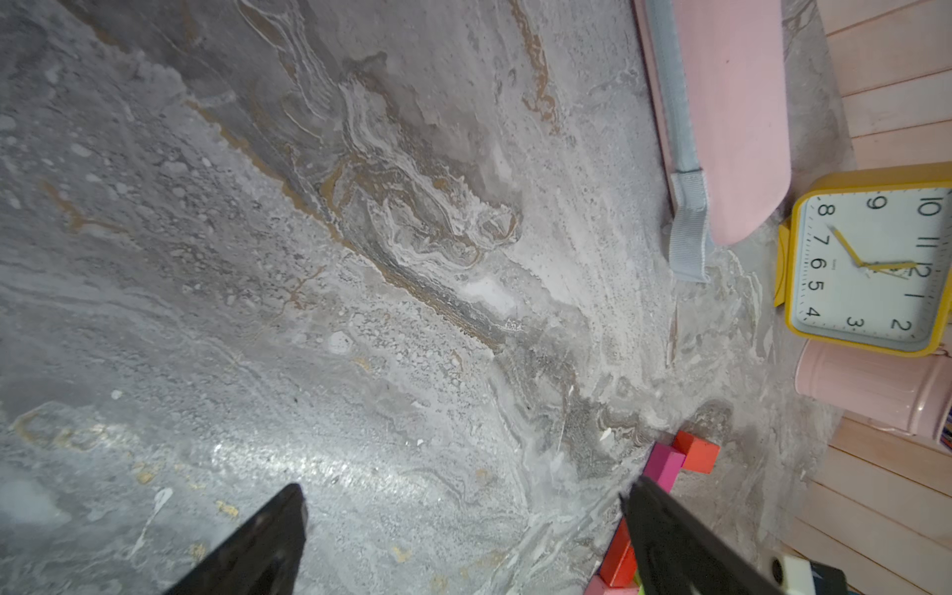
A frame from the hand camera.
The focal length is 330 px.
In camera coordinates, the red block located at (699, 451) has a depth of 12.2 inches.
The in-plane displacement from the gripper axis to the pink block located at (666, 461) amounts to 6.8 inches right and 6.1 inches down.
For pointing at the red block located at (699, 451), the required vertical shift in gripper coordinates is down.
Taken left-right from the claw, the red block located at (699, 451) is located 8.5 inches right.
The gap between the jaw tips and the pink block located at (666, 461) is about 10.6 inches.
